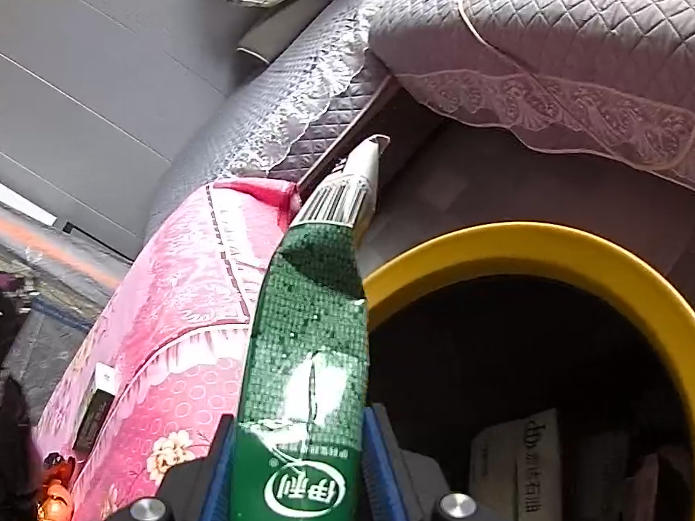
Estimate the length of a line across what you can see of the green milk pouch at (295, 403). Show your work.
True span ~ 3.2 cm
Endpoints: (240, 398), (362, 410)
Span in pixels = sqrt((362 - 240)**2 + (410 - 398)**2) = 123 px
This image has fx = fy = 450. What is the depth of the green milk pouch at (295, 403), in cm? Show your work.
Depth = focal length * true span / span in pixels = 450 * 3.2 / 123 = 11.7 cm
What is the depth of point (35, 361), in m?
1.676
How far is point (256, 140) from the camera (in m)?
1.080
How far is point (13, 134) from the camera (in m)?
1.646
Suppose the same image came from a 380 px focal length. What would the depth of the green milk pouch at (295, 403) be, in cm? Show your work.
Depth = focal length * true span / span in pixels = 380 * 3.2 / 123 = 9.9 cm
